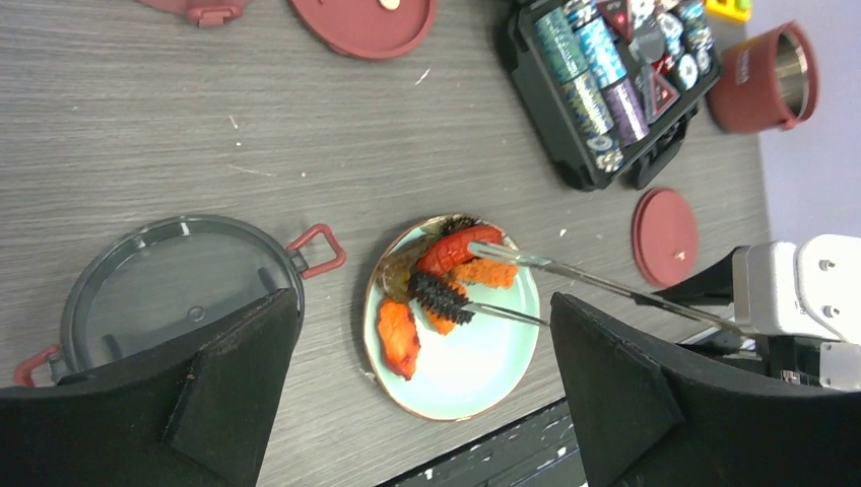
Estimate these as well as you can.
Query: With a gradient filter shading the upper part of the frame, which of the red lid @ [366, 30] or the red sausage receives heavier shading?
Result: the red lid
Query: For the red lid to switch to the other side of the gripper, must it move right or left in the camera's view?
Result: right
